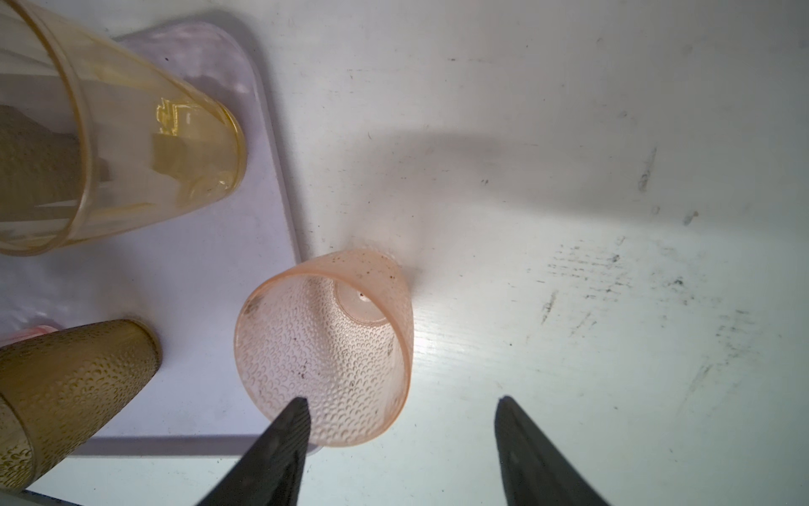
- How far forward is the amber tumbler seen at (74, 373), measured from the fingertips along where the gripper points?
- 57 millimeters
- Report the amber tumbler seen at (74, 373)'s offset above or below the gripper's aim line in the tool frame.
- 47 millimeters down
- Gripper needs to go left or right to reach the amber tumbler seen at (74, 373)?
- left
